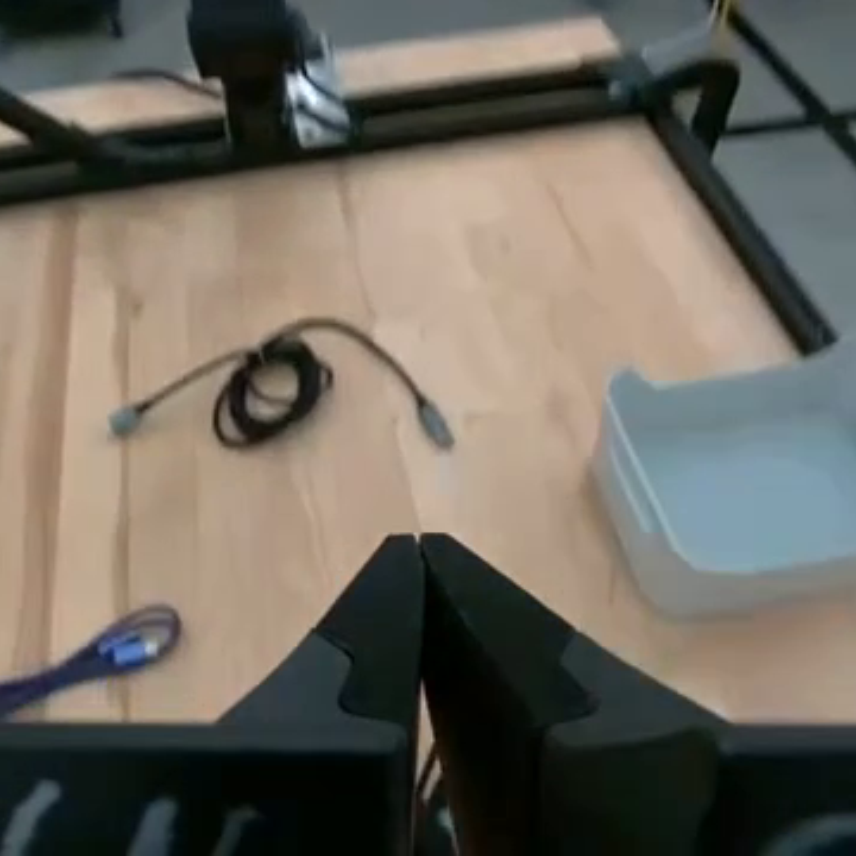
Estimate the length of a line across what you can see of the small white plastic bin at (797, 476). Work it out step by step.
True size ≈ 13.7 cm
Opposite edges: (792, 365), (832, 587)
Apparent size = √((832 - 792)² + (587 - 365)²) = 226 px
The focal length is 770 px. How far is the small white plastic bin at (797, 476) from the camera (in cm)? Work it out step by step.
Distance = focal length · true size / apparent size = 770 · 13.7 / 226 = 46.7 cm
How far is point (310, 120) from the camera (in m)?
0.689
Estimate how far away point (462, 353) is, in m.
0.562
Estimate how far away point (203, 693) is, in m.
0.433
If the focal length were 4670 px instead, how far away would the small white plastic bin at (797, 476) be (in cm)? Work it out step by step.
Distance = focal length · true size / apparent size = 4670 · 13.7 / 226 = 283.1 cm
